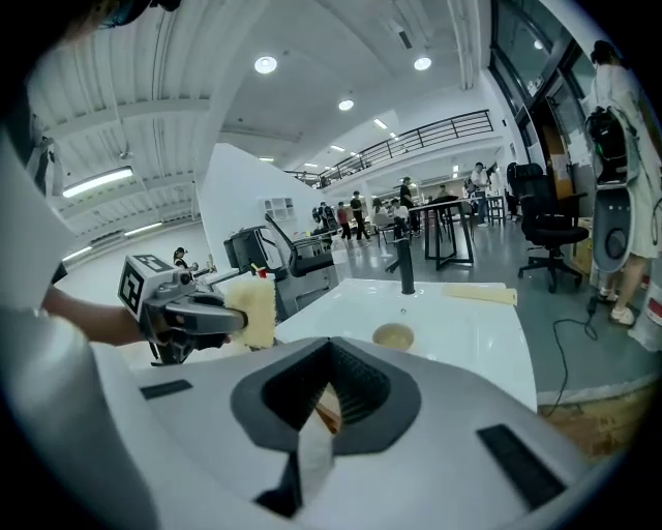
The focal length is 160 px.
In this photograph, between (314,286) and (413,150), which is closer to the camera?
(314,286)

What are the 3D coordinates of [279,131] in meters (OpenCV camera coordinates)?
(-1.590, -3.983, 3.853)

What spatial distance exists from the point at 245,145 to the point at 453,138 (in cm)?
628.2

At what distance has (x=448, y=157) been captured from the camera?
146.20 inches

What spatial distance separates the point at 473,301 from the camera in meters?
0.325

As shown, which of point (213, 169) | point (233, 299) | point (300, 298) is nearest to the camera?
point (233, 299)

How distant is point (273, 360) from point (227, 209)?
3.554 metres

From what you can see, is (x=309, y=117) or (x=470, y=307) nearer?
(x=470, y=307)

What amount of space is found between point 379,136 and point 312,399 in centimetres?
655.1

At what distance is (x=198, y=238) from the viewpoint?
3.838 meters

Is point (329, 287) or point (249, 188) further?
point (249, 188)

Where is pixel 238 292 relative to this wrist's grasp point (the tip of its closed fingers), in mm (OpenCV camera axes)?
(-112, -13, 73)

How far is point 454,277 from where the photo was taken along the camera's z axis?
136.6 centimetres

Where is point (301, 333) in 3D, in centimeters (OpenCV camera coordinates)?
(-8.8, 21.4, 43.0)

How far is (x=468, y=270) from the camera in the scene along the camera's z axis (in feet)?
4.589

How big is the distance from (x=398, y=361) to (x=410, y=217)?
12.814 ft

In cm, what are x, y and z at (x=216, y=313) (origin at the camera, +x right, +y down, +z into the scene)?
(-13.7, 6.2, 15.6)

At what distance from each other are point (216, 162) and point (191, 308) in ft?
12.797

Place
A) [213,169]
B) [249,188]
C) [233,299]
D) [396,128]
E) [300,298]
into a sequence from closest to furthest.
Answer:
[233,299] → [300,298] → [213,169] → [249,188] → [396,128]

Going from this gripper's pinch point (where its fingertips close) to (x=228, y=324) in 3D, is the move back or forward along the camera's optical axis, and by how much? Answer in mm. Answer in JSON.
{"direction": "forward", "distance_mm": 54}

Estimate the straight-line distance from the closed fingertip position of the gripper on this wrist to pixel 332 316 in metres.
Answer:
0.411

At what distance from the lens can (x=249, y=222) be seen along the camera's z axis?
3.203 m

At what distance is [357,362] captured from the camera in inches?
2.90

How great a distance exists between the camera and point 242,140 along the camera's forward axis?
3399 mm

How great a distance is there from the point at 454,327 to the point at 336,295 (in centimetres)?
41.8

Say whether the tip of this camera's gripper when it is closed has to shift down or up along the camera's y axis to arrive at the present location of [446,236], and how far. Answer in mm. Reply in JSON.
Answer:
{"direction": "up", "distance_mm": 490}

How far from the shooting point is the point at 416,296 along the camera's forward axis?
452 mm
